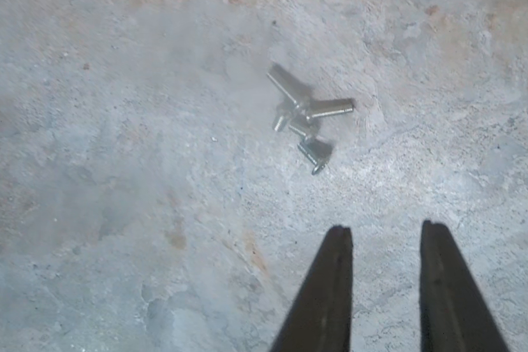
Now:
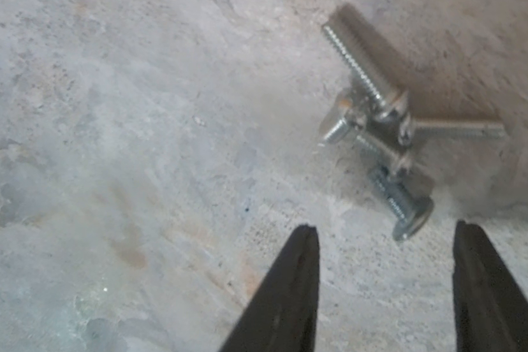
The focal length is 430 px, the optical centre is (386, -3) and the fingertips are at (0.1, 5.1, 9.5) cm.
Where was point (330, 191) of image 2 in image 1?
[282, 164]
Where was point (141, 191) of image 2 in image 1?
[183, 191]
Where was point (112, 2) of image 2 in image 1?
[171, 84]
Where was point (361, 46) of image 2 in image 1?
[284, 80]
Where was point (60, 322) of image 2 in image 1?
[130, 311]
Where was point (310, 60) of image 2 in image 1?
[264, 93]
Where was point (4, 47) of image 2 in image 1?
[114, 119]
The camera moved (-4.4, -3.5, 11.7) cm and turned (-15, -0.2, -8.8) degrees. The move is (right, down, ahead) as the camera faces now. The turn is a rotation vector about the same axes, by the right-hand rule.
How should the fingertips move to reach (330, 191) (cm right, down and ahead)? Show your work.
Same point in image 1: (282, 164)
Lens distortion: small
Without the rotation = (282, 164) rotated by (15, 0.2, 8.8) degrees = (275, 28)
Shift in y = 28 - 191 = -163 px
Pixels from centre = 28 - (-3) = 31 px
Depth = (focal length * move down - pixels from centre * move ahead) / shift = (430 * (-3.5) - 31 * 11.7) / (-163) = (-1505 - 362.7) / (-163) = -1867.7 / (-163) = 11.5 cm
Right of the camera ~ -1.5 cm
Down from the camera ~ 4.8 cm
Offset = (right, down, depth) - fingertips = (-1.5, 4.8, 11.5) - (0.1, 5.1, 9.5) = (-1.6, -0.3, 2.0) cm
Between the fingers? no
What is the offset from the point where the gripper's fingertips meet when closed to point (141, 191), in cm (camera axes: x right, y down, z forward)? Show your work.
Same point in image 1: (183, 191)
Lens distortion: small
Without the rotation = (183, 191) rotated by (15, 0.2, 8.8) degrees = (181, 38)
Shift in y = 38 - 191 = -153 px
Pixels from centre = 38 - (-3) = 41 px
Depth = (focal length * move down - pixels from centre * move ahead) / shift = (430 * (-3.5) - 41 * 11.7) / (-153) = (-1505 - 479.7) / (-153) = -1984.7 / (-153) = 13.0 cm
Right of the camera ~ -7.5 cm
Down from the camera ~ 5.4 cm
Offset = (right, down, depth) - fingertips = (-7.5, 5.4, 13.0) - (0.1, 5.1, 9.5) = (-7.6, 0.3, 3.5) cm
Between the fingers? no
